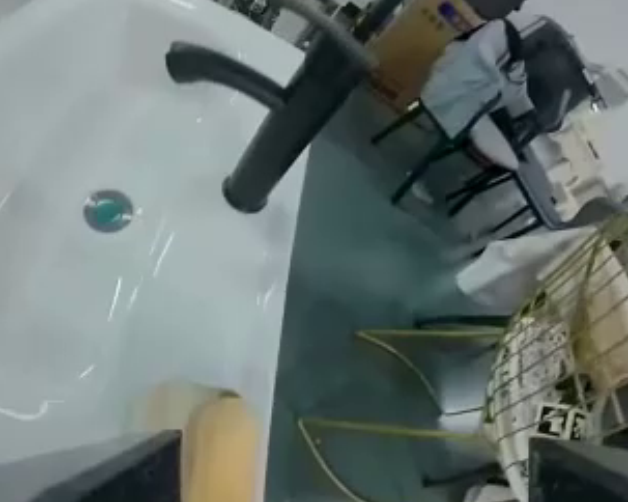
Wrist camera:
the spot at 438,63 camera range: 1.172 meters.
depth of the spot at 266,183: 0.274 meters.
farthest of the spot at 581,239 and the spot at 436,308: The spot at 436,308.
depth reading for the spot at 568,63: 1.448 meters.
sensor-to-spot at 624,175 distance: 2.536 meters.
